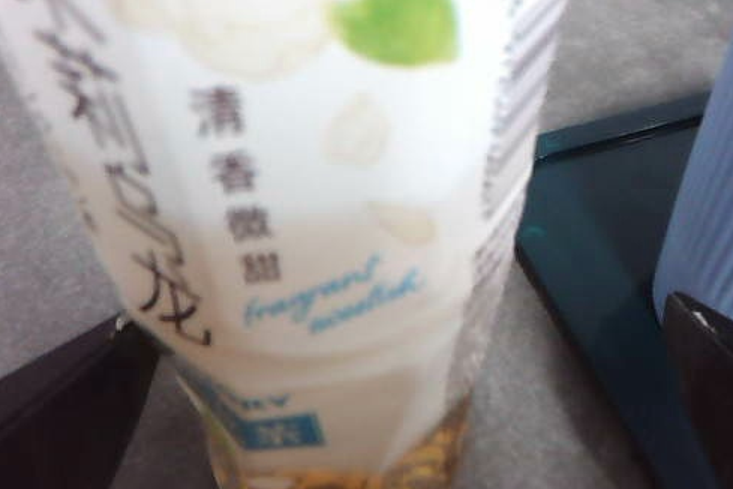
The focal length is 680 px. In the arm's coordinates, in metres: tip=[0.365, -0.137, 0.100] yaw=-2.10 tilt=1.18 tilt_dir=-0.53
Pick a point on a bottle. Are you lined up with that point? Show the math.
Bottle: at (300, 138)
Spot straight below the gripper: (418, 479)
Offset right in the picture ≈ -0.011 m
Offset up in the picture ≈ -0.026 m, ignoring height (the point only appears above the landing spot because of the viewpoint)
Picture right, in the arm's axes = (cos(yaw), sin(yaw)) = (cos(-2.10), sin(-2.10)) = (-0.505, -0.863)
Picture up, in the arm's axes = (-sin(yaw), cos(yaw)) = (0.863, -0.505)
Move = offset right × picture right + offset up × picture up = -0.011 × (-0.505, -0.863) + (-0.026) × (0.863, -0.505) = (-0.017, 0.023) m
Goal = tip + move = (0.365, -0.137) + (-0.017, 0.023) = (0.348, -0.114) m
Distance to move = √((-0.017)² + 0.023²) = 0.029 m
Lined up (within 0.02 m)? 0.029 ≥ 0.02, so no
